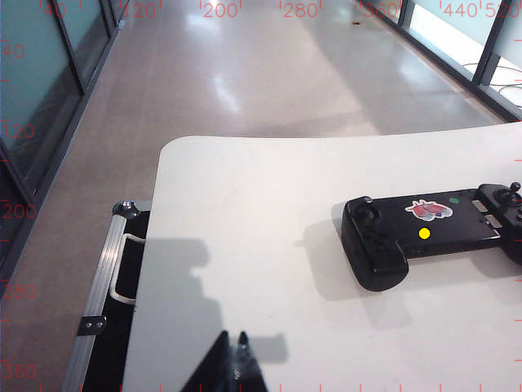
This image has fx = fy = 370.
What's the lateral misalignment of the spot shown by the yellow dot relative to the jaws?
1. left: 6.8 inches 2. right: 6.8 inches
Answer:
2
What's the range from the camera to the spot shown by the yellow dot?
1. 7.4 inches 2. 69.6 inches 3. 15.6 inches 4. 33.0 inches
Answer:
3
